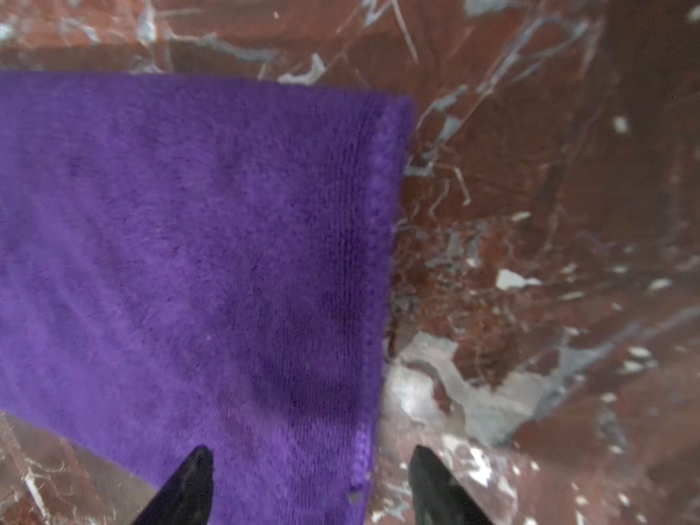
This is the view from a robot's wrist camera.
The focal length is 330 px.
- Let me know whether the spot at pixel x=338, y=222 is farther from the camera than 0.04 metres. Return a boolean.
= true
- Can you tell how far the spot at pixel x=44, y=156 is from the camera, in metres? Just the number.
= 0.097
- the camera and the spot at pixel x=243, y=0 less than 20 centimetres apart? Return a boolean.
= true
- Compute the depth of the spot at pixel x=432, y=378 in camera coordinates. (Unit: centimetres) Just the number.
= 10.3
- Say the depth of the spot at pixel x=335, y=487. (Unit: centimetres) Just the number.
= 10.8
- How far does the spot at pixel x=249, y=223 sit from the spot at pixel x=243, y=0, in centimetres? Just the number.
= 5.4
